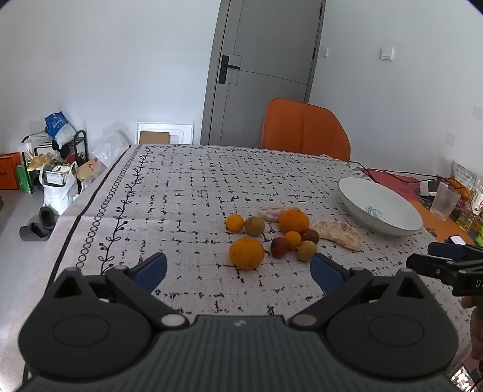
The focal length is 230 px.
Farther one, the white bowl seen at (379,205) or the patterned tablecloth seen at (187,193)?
white bowl

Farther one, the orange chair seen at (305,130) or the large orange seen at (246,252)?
orange chair

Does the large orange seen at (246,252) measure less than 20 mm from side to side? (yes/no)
no

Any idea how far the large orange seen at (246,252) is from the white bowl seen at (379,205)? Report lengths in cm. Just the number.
36.9

